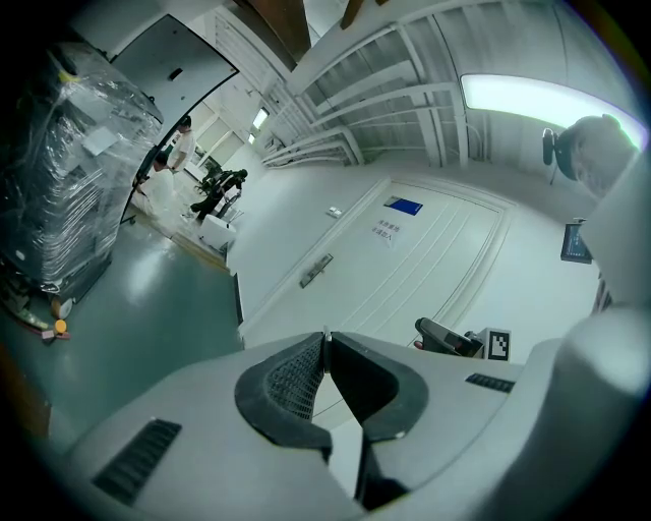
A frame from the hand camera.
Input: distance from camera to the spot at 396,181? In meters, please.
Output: Maybe 1.230 meters.
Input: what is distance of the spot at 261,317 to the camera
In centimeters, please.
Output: Roughly 126.0 centimeters.
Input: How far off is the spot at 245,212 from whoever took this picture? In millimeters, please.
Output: Somewhere near 3657 millimeters.
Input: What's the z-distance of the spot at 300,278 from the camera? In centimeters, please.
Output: Depth: 124.9 centimeters.
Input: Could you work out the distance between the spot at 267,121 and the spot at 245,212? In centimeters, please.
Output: Roughly 227.6 centimeters.
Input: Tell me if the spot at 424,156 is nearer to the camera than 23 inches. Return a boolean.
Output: False
